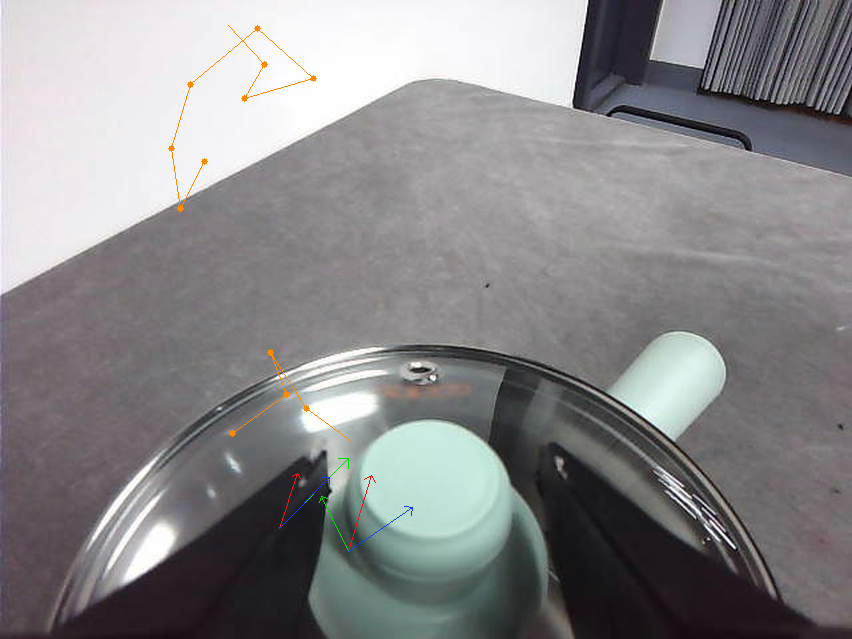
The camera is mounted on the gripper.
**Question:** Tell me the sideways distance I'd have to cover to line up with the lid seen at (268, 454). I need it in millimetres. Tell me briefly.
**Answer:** For the lid seen at (268, 454): 50 millimetres to the left.

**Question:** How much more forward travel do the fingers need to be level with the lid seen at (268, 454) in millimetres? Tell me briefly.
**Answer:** 47 millimetres from the fingertips.

